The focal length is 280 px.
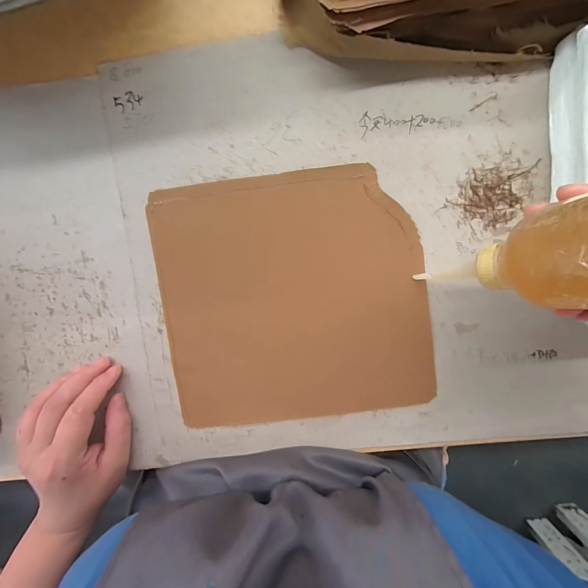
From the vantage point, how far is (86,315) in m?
0.271

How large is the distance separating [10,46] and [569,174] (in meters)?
0.488

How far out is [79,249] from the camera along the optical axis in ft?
0.865

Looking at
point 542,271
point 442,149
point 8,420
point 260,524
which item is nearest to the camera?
point 542,271

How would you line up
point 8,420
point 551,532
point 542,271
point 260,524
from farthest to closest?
point 551,532
point 8,420
point 260,524
point 542,271

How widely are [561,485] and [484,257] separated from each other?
1.425m

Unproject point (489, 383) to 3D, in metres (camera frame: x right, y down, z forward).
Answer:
(0.175, 0.080, 0.255)

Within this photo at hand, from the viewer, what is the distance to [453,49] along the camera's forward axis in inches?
8.84

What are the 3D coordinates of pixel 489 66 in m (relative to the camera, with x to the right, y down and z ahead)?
(0.159, -0.184, 0.230)

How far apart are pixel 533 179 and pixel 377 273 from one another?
14.8 cm

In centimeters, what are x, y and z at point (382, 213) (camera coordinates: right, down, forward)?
(7.7, -7.0, 24.5)

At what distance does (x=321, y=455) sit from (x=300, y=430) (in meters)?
0.028

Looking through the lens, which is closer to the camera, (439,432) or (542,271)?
(542,271)

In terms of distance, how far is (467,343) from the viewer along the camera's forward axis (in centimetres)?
25.2

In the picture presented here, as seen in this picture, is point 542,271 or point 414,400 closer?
point 542,271

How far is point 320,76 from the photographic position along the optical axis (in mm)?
235

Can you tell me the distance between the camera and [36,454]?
0.228 meters

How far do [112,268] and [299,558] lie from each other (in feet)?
0.891

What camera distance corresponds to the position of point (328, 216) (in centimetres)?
25.2

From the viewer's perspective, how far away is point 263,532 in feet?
0.563

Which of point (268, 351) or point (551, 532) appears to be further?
point (551, 532)

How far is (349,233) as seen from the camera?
0.832 feet

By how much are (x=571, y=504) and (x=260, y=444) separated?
143.1 cm
